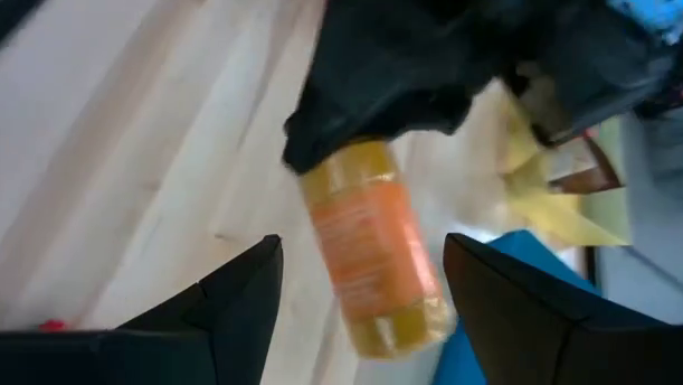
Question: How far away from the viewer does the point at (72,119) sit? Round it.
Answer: Approx. 27 cm.

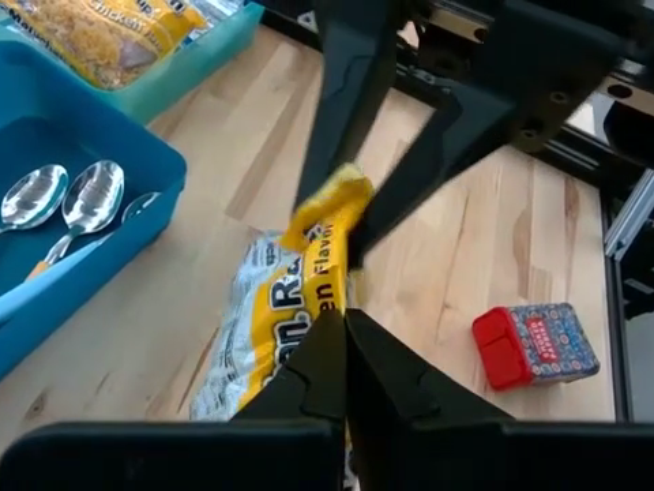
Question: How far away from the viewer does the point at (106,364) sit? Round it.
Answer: Approx. 30 cm.

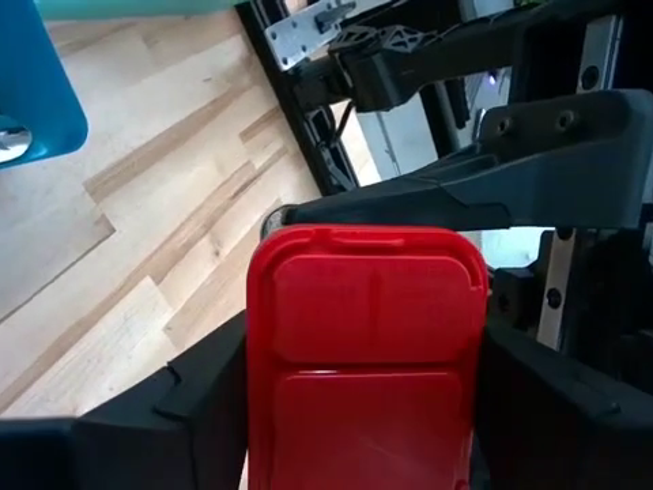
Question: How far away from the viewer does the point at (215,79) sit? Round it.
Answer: Approx. 45 cm.

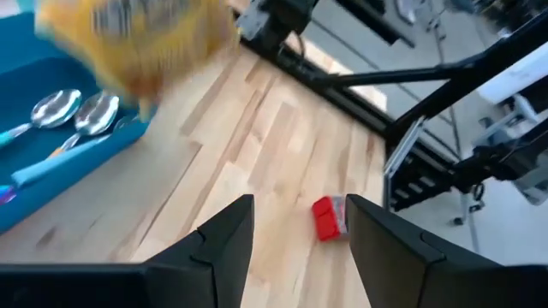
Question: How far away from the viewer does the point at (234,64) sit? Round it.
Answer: Approx. 55 cm.

